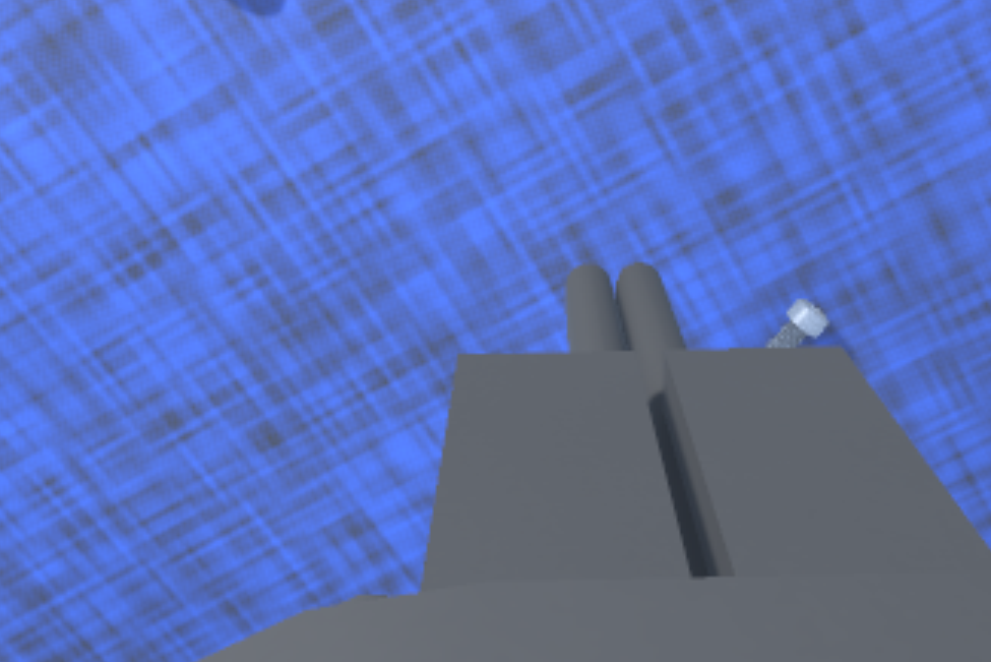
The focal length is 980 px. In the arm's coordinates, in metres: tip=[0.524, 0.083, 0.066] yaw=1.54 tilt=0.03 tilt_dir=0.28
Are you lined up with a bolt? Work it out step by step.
Bolt: at (800, 324)
Where the gripper would land: (569, 114)
Error right in the image ≈ 0.056 m
Error up in the image ≈ -0.051 m
Image right, in the arm's axes = (cos(yaw), sin(yaw)) = (cos(1.54), sin(1.54)) = (0.031, 1.000)
Image up, in the arm's axes = (-sin(yaw), cos(yaw)) = (-1.000, 0.031)
Move = error right · image right + error up · image up = 0.056 · (0.031, 1.000) + (-0.051) · (-1.000, 0.031) = (0.053, 0.054) m
Goal = tip + move = (0.524, 0.083) + (0.053, 0.054) = (0.577, 0.137) m
Distance to move = √(0.053² + 0.054²) = 0.076 m
Lined up (within 0.02 m)? 0.076 ≥ 0.02, so no
